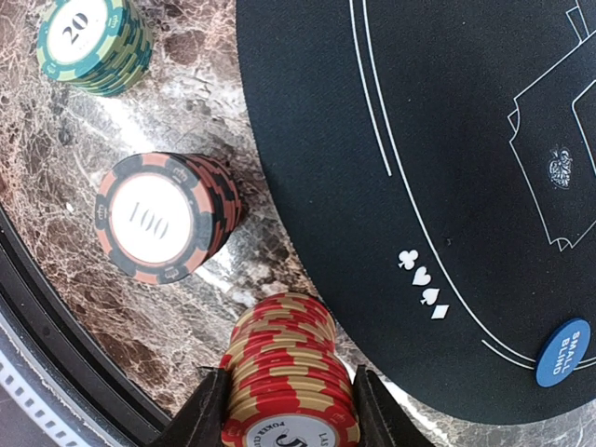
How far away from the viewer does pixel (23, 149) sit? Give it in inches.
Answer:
4.6
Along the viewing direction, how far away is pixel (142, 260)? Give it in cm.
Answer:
8.9
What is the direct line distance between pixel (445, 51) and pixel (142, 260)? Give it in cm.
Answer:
13.6
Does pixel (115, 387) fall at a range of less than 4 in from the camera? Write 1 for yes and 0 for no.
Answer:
0
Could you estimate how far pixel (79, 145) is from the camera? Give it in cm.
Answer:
11.8
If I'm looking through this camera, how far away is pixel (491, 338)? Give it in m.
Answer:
0.134
